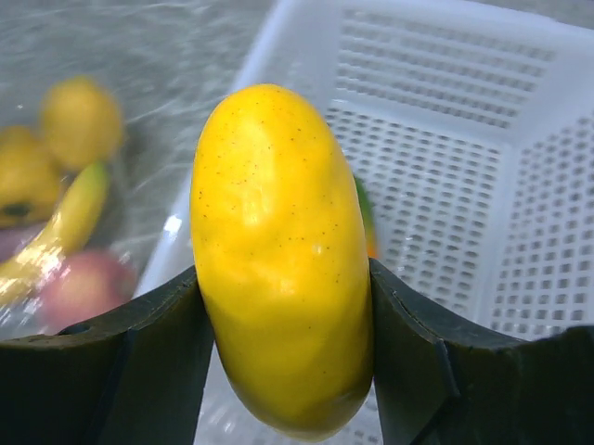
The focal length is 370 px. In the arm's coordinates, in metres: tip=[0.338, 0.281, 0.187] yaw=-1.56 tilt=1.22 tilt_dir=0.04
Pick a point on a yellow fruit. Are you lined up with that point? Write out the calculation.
Yellow fruit: at (279, 232)
Where the gripper would land if lowered straight down: (291, 265)
Offset right in the picture ≈ 0.004 m
Offset up in the picture ≈ -0.003 m
Picture right, in the arm's axes = (cos(yaw), sin(yaw)) = (cos(-1.56), sin(-1.56)) = (0.011, -1.000)
Picture up, in the arm's axes = (-sin(yaw), cos(yaw)) = (1.000, 0.011)
Move = offset right · picture right + offset up · picture up = 0.004 · (0.011, -1.000) + (-0.003) · (1.000, 0.011) = (-0.003, -0.004) m
Target = tip + move = (0.338, 0.281) + (-0.003, -0.004) = (0.335, 0.277) m
Distance to move = √((-0.003)² + (-0.004)²) = 0.005 m
Lined up (within 0.02 m)? 0.005 < 0.02, so yes
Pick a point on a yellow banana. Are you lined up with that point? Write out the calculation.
Yellow banana: at (69, 229)
Where the gripper would land if lowered straight down: (291, 265)
Offset right in the picture ≈ -0.209 m
Offset up in the picture ≈ 0.063 m
Picture right, in the arm's axes = (cos(yaw), sin(yaw)) = (cos(-1.56), sin(-1.56)) = (0.011, -1.000)
Picture up, in the arm's axes = (-sin(yaw), cos(yaw)) = (1.000, 0.011)
Move = offset right · picture right + offset up · picture up = -0.209 · (0.011, -1.000) + 0.063 · (1.000, 0.011) = (0.061, 0.210) m
Target = tip + move = (0.338, 0.281) + (0.061, 0.210) = (0.399, 0.491) m
Distance to move = √(0.061² + 0.210²) = 0.219 m
Lined up (within 0.02 m)? 0.219 ≥ 0.02, so no
